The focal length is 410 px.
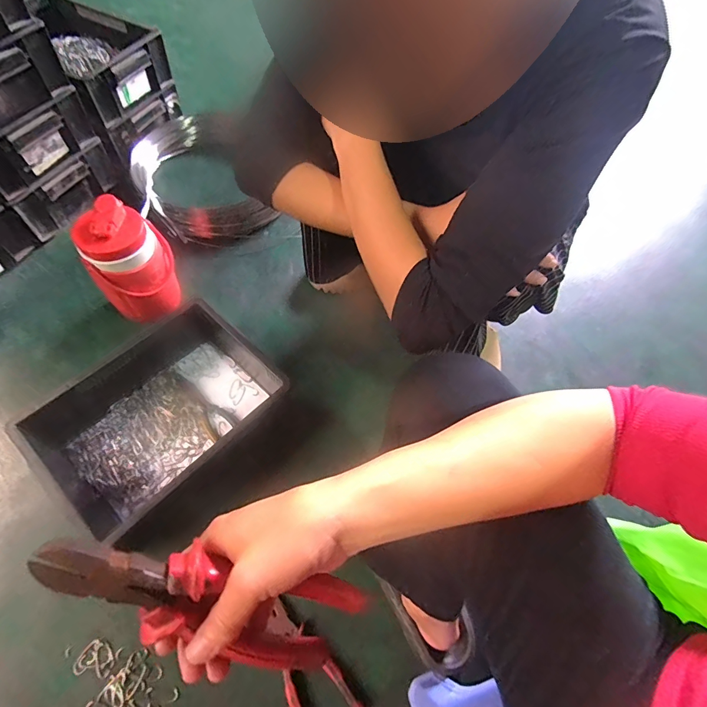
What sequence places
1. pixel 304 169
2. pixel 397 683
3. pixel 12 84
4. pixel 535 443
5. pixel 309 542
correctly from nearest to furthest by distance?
pixel 309 542 < pixel 535 443 < pixel 304 169 < pixel 397 683 < pixel 12 84

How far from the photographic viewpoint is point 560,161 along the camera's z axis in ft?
1.336

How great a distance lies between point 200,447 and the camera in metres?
0.697

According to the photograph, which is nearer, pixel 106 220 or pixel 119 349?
pixel 106 220

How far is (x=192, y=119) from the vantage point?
3.183 ft

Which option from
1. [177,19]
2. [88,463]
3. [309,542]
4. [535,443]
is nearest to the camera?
[309,542]

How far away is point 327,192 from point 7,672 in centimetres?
75.4

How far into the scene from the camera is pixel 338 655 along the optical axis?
0.572 m

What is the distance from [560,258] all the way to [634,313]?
1.893 ft

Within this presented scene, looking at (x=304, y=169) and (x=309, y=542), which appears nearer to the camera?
(x=309, y=542)

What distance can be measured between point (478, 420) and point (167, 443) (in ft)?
1.929

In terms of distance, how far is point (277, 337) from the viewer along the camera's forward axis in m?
0.807

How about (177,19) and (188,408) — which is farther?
(177,19)

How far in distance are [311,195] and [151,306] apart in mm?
460

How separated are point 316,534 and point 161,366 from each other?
0.654 meters

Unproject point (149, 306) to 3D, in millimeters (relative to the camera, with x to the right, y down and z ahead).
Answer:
(-386, -90, 771)

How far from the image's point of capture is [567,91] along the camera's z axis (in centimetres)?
36.5

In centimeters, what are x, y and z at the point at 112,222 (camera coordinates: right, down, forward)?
(-39.0, -21.2, 65.9)

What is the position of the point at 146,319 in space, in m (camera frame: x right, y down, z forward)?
(-0.392, -0.065, 0.774)

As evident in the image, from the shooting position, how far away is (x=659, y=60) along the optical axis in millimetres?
315

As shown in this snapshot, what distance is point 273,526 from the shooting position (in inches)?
8.57

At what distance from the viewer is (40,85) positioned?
758 mm
